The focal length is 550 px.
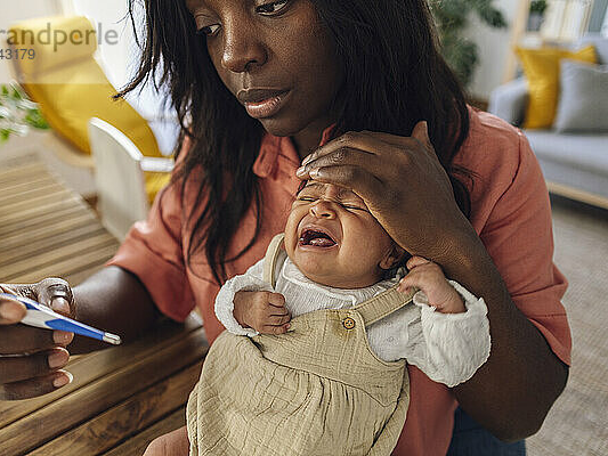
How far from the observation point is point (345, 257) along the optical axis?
2.53 feet

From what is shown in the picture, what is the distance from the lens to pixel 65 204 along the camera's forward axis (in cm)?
158

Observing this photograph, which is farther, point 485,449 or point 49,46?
point 49,46

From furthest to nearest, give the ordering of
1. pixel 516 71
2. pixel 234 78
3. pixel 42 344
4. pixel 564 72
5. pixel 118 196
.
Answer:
pixel 516 71 > pixel 564 72 > pixel 118 196 > pixel 234 78 > pixel 42 344

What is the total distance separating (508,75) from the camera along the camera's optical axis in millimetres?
5517

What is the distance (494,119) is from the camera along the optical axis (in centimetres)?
103

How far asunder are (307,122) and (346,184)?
22 centimetres

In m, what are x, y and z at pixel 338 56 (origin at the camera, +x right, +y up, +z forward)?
(0.05, 0.25, 0.81)

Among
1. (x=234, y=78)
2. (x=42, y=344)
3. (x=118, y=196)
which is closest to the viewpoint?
(x=42, y=344)

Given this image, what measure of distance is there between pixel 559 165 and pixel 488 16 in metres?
2.44

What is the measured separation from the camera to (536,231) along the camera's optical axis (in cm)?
92

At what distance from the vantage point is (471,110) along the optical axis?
3.38 feet

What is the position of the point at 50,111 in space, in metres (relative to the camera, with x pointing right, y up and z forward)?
(-1.40, 0.64, 3.01)

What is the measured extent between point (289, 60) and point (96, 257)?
77 cm

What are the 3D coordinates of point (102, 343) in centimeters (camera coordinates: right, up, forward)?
(-37, -21, 99)

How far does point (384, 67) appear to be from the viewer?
0.83m

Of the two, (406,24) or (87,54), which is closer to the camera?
(406,24)

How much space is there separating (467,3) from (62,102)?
4.11 m

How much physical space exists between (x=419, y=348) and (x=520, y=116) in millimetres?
3543

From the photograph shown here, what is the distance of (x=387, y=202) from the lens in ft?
2.24

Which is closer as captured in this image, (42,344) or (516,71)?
(42,344)

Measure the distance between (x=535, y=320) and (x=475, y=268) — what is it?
0.77ft

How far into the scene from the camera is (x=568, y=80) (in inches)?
144
